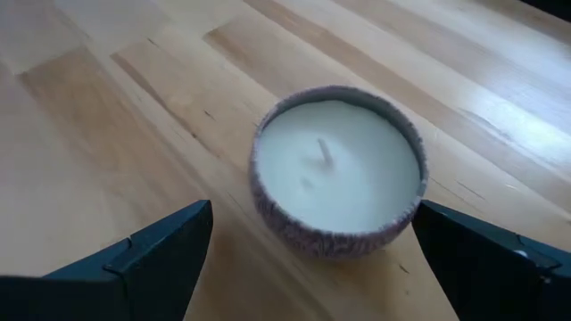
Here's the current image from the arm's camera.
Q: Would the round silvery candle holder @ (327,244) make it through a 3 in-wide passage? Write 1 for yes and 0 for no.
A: 1
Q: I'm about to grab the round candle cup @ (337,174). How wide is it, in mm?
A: 58 mm
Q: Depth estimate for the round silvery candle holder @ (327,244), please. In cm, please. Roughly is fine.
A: 9 cm
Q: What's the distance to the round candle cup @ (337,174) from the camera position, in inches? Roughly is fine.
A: 4 in
